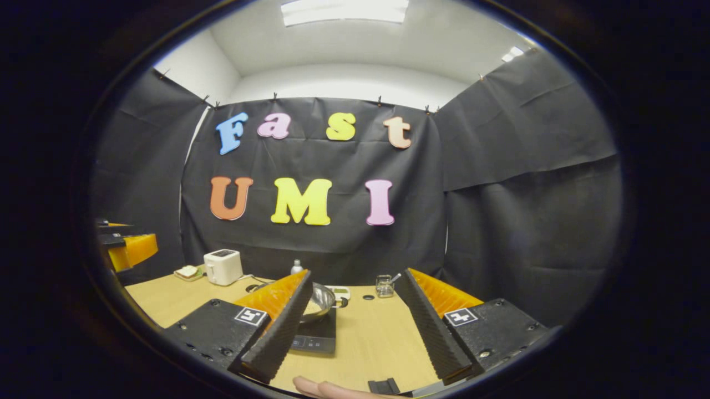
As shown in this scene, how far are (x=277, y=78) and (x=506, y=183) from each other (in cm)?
225.6

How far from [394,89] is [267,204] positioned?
5.426ft

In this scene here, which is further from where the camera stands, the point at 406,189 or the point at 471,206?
the point at 406,189

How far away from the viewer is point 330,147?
111.6cm

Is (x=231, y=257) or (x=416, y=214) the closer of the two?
(x=231, y=257)

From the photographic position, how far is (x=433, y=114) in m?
1.189

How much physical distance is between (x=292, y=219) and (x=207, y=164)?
0.811 meters

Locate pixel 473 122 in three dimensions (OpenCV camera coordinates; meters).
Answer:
(0.681, -0.532, 0.764)

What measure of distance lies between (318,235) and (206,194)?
2.769 ft

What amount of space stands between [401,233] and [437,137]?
83.4 centimetres

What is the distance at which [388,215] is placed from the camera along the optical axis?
1049 millimetres

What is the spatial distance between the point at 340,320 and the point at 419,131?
4.465 feet

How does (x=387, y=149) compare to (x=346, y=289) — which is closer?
(x=346, y=289)

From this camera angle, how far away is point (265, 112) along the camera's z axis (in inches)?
41.96

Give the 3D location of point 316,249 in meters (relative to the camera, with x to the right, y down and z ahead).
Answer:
(-0.233, 0.308, 0.994)

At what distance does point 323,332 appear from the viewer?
0.404 metres

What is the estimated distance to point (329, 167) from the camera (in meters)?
1.096

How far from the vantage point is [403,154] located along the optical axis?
112.6 centimetres

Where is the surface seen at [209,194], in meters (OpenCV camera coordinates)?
(-0.984, -0.065, 0.887)

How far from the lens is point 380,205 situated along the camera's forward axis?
105.8 cm

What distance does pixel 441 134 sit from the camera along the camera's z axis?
1.099 meters

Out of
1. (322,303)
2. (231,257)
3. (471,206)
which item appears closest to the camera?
(322,303)

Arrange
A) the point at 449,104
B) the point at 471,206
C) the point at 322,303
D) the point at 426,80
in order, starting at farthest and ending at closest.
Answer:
the point at 426,80 → the point at 449,104 → the point at 471,206 → the point at 322,303
